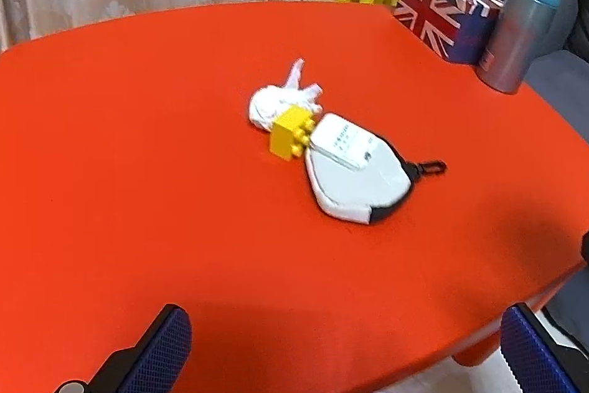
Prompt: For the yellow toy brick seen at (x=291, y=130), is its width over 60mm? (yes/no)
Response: no

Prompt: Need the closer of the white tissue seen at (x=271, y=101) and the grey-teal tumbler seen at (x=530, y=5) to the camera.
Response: white tissue

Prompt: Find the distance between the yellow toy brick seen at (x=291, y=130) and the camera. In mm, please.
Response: 278

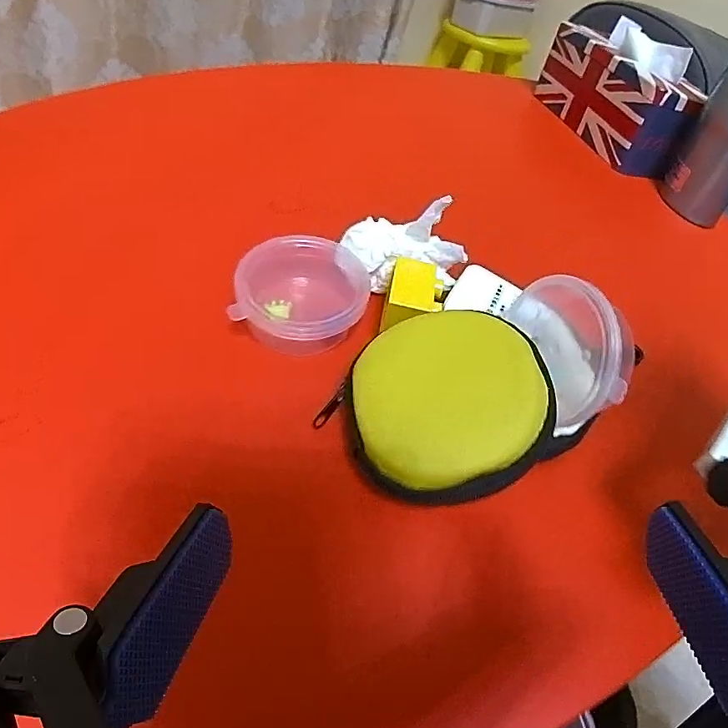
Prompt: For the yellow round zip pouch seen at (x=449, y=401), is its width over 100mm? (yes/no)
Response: no

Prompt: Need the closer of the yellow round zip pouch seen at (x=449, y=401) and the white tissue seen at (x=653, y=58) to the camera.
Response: yellow round zip pouch

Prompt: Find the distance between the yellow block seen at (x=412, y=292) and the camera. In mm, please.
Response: 217

